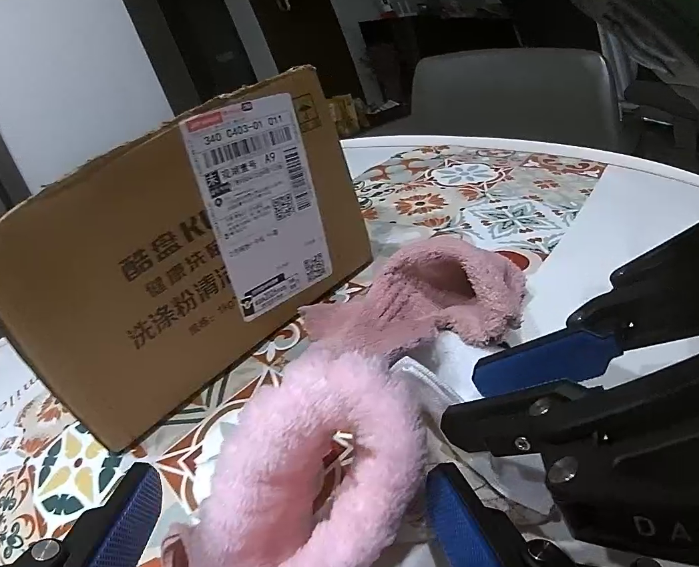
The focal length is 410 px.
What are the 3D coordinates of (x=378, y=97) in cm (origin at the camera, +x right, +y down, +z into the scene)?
(25.1, -138.9, 283.8)

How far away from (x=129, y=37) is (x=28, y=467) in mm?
1477

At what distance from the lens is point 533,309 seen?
222mm

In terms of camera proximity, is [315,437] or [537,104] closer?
[315,437]

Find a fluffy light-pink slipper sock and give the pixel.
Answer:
[317,493]

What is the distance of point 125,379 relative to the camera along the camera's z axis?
192 millimetres

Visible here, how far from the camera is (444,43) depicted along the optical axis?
3.078 m

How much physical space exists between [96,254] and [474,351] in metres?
0.179

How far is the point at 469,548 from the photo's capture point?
78mm

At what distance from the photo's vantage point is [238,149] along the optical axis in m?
0.213

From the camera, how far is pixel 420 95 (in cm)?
65.7

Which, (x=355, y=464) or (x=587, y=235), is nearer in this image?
(x=355, y=464)

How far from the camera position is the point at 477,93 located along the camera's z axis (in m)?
0.582

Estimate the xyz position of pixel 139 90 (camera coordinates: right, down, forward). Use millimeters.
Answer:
(-697, -722, 1204)

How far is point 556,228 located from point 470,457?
23.0 centimetres

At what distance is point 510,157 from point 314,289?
325 millimetres

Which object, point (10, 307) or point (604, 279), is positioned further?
point (604, 279)

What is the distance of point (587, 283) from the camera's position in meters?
0.230
